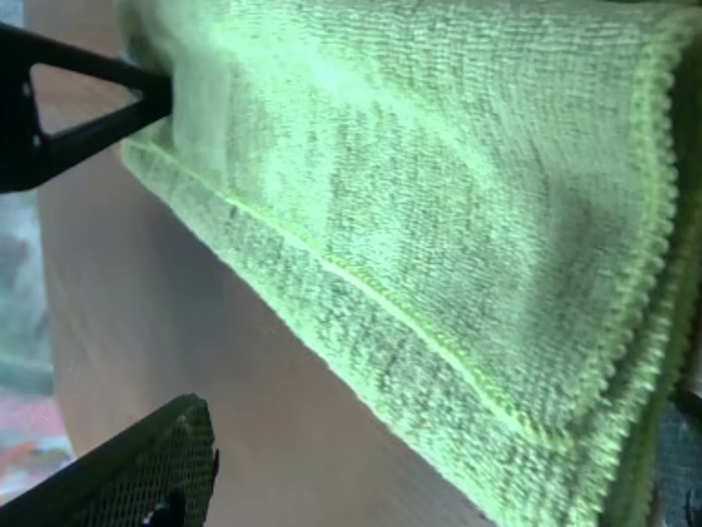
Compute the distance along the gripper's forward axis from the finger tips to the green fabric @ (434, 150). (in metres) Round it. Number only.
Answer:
0.05
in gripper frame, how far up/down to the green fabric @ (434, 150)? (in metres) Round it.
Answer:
0.03 up
